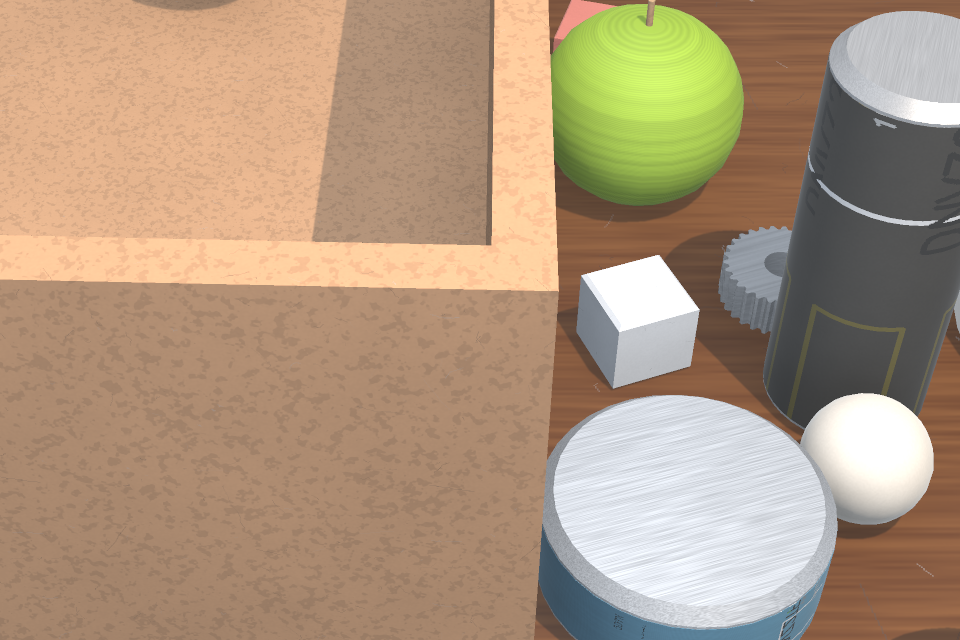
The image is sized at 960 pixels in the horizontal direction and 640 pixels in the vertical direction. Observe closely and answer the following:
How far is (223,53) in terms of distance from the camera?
639mm

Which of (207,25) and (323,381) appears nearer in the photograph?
(323,381)

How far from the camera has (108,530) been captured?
13.40 inches

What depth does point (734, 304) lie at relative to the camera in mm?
526

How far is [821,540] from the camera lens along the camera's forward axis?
1.364ft

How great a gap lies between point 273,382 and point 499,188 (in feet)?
0.200

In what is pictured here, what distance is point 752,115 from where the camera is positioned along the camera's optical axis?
0.618 meters

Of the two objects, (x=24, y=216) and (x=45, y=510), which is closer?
(x=45, y=510)

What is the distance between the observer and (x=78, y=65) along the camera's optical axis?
2.070 feet

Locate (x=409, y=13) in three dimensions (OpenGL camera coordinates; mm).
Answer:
(-31, 135, -664)

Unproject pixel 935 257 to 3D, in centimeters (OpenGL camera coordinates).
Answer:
(13.0, 1.8, -43.0)

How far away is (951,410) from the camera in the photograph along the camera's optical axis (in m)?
0.500

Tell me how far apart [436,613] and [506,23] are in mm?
142

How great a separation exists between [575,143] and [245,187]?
129 millimetres

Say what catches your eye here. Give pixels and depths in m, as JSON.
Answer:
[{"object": "ball", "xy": [870, 456], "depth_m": 0.438}, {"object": "block", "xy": [636, 321], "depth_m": 0.486}]

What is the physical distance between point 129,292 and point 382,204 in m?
0.283

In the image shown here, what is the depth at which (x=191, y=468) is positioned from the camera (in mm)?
325

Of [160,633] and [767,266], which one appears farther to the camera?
[767,266]
